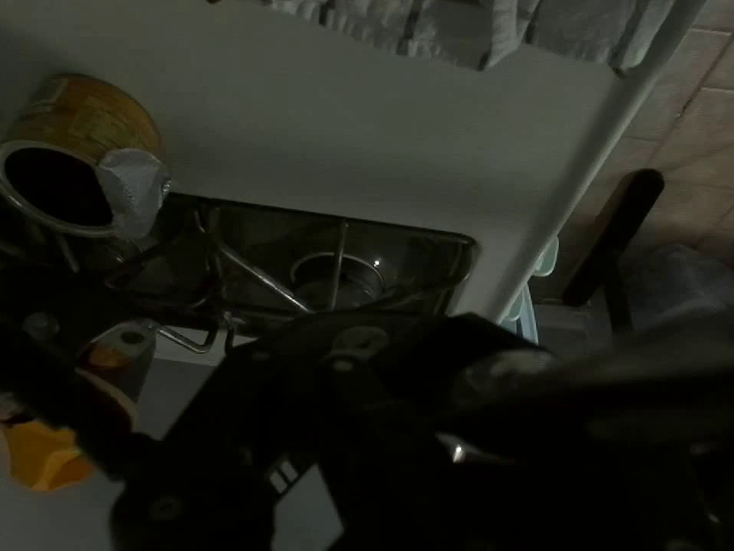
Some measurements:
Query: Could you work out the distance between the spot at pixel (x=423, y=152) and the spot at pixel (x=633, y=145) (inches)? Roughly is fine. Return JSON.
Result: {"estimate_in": 49}
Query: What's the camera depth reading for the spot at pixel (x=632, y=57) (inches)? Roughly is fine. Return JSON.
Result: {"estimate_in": 9}
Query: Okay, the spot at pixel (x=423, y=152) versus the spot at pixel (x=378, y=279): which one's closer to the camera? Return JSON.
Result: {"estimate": "spot at pixel (x=423, y=152)"}
